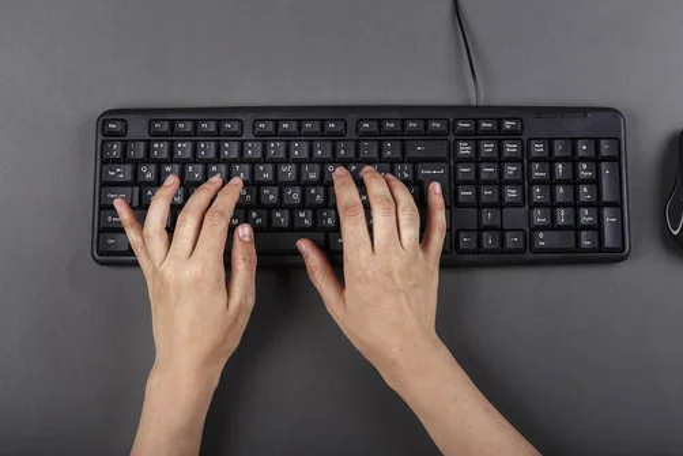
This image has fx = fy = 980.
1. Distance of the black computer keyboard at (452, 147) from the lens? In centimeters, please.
82.2 cm
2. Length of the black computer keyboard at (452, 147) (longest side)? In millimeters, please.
437 mm
